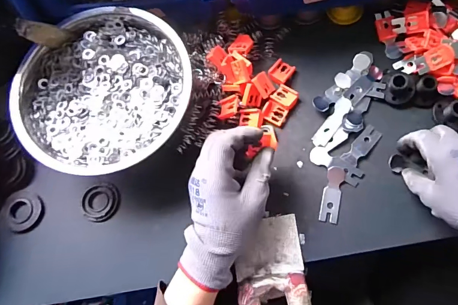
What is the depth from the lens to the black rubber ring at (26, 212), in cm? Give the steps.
Opposite edges: (23, 190), (23, 233)
Actual span parallel to the image plane ~ 5.0 cm
Apparent span = 233 - 190 = 43 px
Focal length ~ 350 px
Distance = focal length * actual span / apparent span = 350 * 5.0 / 43 = 40.7 cm
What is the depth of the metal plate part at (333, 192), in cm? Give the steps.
Opposite edges: (337, 166), (327, 222)
Actual span parallel to the image plane ~ 6.6 cm
Apparent span = sqrt((337 - 327)**2 + (222 - 166)**2) = 57 px
Distance = focal length * actual span / apparent span = 350 * 6.6 / 57 = 40.5 cm
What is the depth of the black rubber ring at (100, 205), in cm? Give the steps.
Opposite edges: (101, 183), (101, 222)
Actual span parallel to the image plane ~ 4.6 cm
Apparent span = 222 - 183 = 39 px
Distance = focal length * actual span / apparent span = 350 * 4.6 / 39 = 41.3 cm
